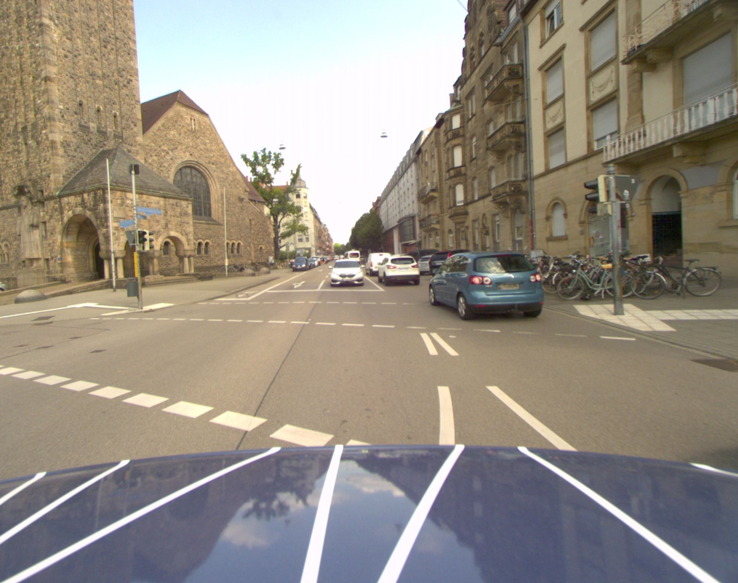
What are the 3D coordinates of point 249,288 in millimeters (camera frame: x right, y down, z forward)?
(-7426, -183, 21446)

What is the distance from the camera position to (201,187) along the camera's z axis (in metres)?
37.9

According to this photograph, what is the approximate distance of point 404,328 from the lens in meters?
8.34

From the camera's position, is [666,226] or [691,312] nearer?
[691,312]

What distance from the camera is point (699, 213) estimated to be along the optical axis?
12473 millimetres

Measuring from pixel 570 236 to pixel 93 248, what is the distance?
32.2 meters

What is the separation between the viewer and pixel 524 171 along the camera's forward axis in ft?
75.2

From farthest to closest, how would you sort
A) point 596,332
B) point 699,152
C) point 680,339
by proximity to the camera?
point 699,152
point 596,332
point 680,339

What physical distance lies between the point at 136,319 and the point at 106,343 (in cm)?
409

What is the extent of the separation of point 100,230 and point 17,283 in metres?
11.2

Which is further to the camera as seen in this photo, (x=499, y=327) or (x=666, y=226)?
(x=666, y=226)

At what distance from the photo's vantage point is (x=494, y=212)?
91.1 ft

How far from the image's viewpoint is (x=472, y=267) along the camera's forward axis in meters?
8.05

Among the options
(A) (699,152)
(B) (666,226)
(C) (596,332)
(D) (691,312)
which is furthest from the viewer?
(B) (666,226)

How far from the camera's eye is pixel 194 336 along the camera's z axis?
8.37m

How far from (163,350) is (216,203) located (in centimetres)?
3717

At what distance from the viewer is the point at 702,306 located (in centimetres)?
894

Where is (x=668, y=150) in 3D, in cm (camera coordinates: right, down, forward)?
(971, -466, 1226)

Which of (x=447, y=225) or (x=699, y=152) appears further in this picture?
(x=447, y=225)

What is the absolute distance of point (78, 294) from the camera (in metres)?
19.7

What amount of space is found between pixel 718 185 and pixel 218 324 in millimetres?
15600

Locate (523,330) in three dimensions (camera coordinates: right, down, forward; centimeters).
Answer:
(317, 79, 780)

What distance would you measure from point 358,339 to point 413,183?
52.9m
